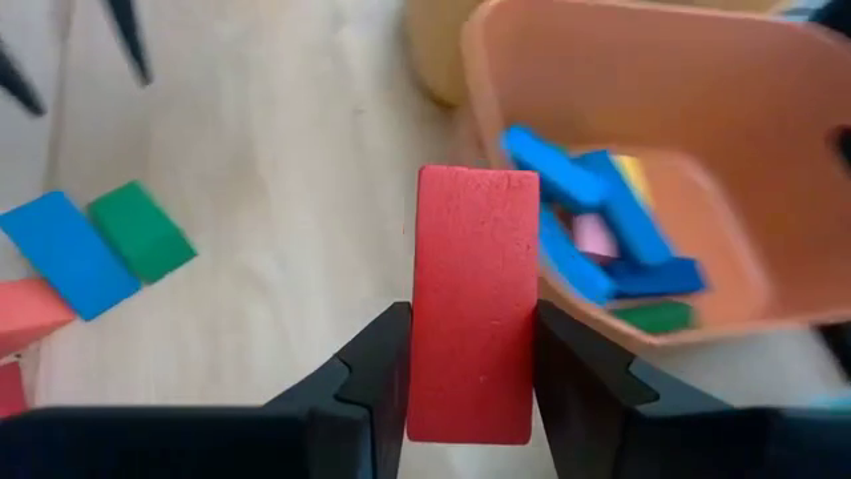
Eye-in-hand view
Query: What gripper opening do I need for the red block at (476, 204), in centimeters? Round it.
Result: 3
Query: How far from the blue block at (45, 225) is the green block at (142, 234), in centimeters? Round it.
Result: 4
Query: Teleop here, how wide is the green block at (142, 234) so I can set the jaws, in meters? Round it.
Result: 0.03
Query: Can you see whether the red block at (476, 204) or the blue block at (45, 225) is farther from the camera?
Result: blue block
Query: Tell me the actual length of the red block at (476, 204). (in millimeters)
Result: 59
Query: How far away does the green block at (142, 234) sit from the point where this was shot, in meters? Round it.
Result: 0.22
